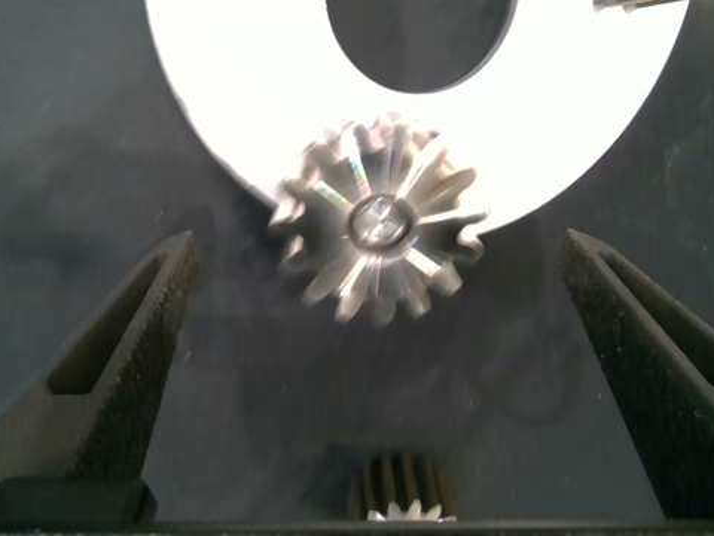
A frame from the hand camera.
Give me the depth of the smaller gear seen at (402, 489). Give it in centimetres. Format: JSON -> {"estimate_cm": 18.0}
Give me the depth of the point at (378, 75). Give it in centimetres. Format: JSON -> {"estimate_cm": 13.6}
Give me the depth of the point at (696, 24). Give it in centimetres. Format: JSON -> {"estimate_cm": 13.7}
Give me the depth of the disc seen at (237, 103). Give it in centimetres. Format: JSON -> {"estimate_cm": 13.4}
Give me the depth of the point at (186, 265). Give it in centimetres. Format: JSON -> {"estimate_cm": 11.3}
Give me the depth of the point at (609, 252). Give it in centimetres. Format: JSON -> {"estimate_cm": 11.2}
